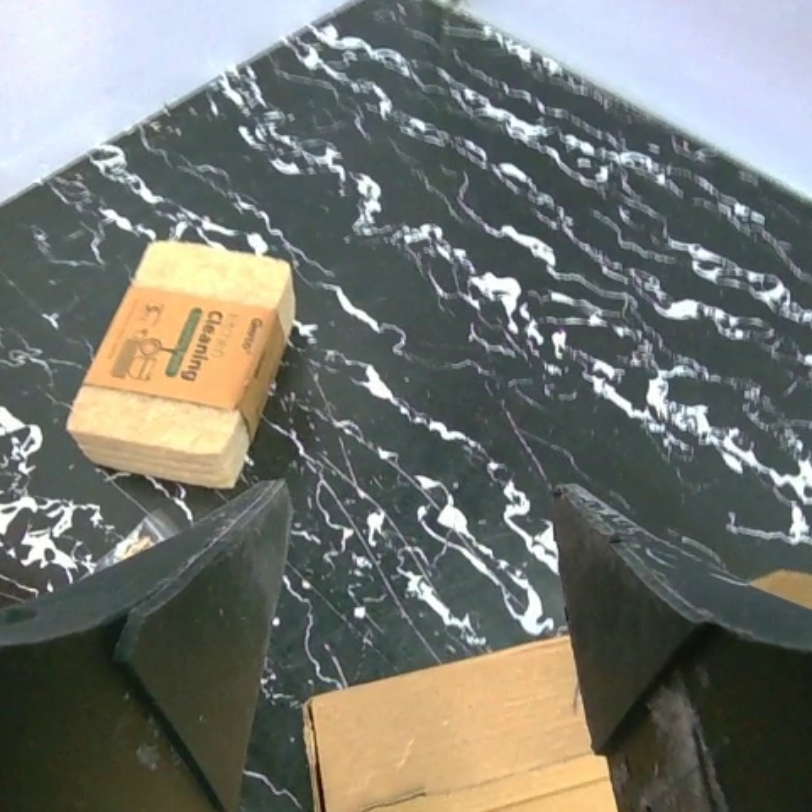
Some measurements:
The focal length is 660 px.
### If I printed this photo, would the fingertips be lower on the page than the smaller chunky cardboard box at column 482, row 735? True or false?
False

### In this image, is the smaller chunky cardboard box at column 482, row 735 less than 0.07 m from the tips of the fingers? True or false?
False

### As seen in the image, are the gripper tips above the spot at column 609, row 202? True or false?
False

